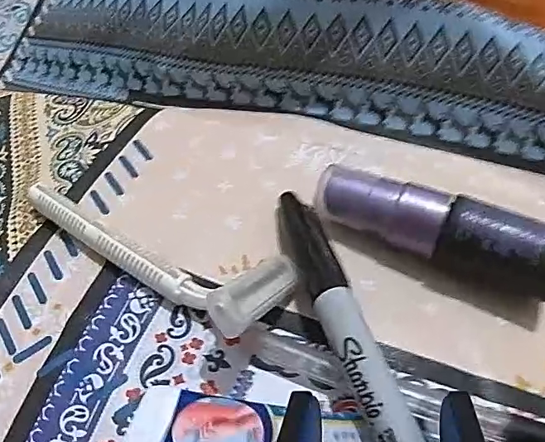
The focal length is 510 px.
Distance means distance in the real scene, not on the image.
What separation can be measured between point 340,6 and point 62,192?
166mm

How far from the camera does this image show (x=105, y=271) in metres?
0.161

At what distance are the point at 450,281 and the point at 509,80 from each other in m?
0.135

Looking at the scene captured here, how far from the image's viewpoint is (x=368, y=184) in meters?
0.165

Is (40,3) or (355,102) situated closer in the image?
(355,102)

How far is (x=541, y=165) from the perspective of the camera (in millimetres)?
236

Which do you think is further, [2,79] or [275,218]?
[2,79]

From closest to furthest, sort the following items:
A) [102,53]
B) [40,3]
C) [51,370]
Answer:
[51,370]
[102,53]
[40,3]

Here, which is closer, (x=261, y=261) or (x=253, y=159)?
(x=261, y=261)

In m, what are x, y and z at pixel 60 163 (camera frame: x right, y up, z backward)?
(-0.085, 0.024, -0.191)

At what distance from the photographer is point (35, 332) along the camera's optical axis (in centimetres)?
14.6

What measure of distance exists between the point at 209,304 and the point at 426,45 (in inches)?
7.20

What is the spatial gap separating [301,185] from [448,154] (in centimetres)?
10.7

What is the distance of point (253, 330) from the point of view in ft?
0.485

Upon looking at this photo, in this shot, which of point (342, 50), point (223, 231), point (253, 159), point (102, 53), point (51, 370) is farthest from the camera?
point (102, 53)

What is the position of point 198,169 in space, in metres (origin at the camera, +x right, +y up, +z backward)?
(-0.027, 0.019, -0.185)

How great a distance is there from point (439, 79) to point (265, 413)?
19.1 cm

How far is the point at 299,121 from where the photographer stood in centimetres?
26.9

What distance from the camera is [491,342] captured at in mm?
142

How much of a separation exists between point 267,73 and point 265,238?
0.138 metres

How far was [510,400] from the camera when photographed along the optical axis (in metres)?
0.128

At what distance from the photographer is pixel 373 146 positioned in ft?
0.827

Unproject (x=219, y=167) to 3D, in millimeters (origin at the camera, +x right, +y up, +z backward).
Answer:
(-20, 20, -186)
